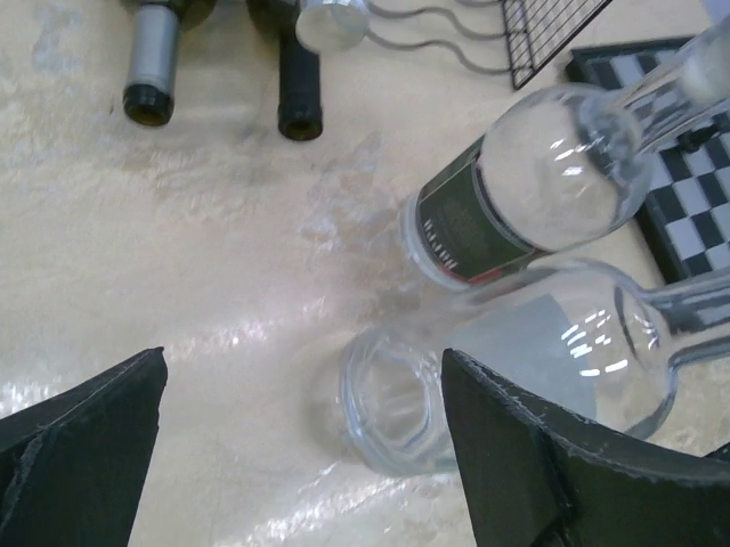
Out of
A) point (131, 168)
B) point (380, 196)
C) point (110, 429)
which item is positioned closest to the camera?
point (110, 429)

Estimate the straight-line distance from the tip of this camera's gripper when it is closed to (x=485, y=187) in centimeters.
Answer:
18.2

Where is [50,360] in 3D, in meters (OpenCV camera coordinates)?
(-0.184, 0.051, 0.272)

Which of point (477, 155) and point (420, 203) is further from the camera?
point (420, 203)

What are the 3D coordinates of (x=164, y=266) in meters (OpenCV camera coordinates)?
(-0.131, -0.005, 0.312)

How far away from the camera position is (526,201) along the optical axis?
275mm

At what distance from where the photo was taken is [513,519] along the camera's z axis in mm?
95

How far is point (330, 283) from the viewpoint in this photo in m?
0.35

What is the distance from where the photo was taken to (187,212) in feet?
1.08

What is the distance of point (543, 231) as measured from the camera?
279 millimetres

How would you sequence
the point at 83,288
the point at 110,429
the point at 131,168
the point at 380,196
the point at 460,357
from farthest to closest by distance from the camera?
the point at 380,196
the point at 131,168
the point at 83,288
the point at 460,357
the point at 110,429

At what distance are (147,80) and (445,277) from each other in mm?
232

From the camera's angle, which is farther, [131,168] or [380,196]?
[380,196]

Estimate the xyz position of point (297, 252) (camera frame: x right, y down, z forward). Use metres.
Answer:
(-0.049, -0.015, 0.351)

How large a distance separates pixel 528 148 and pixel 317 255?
0.16 meters

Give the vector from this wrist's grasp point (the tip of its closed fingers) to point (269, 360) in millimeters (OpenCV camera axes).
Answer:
(-45, 33, 176)

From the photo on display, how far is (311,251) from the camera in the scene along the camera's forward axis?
1.169ft

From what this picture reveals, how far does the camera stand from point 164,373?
0.14m

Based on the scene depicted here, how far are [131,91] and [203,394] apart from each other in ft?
0.61

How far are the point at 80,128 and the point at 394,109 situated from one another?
244mm

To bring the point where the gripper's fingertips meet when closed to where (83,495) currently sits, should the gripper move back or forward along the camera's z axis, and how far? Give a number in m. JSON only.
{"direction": "back", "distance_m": 0.055}

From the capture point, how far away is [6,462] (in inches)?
2.72

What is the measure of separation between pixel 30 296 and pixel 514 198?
28.8cm

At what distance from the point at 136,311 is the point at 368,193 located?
193 millimetres

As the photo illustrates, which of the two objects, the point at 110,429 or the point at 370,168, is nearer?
the point at 110,429

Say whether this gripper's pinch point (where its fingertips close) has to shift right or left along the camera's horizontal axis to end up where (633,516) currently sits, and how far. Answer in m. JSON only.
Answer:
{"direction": "right", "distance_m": 0.050}

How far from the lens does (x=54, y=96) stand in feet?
1.03
